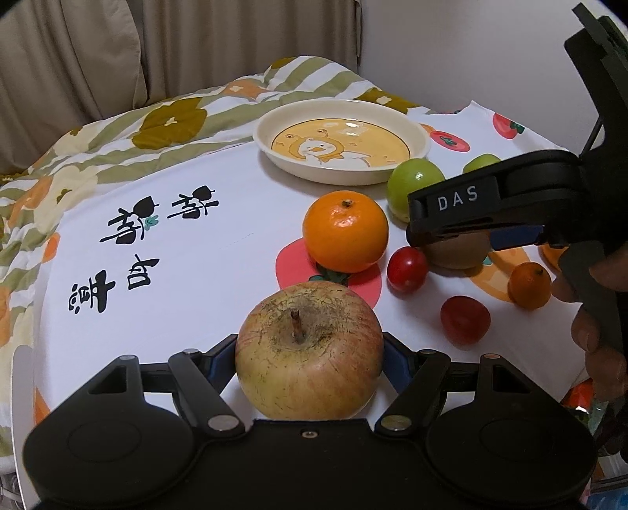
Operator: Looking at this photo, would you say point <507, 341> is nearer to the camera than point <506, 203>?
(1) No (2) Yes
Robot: (1)
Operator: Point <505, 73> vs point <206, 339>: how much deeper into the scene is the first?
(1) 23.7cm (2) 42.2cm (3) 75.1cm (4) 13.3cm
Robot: (2)
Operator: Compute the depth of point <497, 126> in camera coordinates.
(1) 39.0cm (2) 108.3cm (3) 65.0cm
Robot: (1)
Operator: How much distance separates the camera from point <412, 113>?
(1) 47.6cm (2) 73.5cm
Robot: (2)
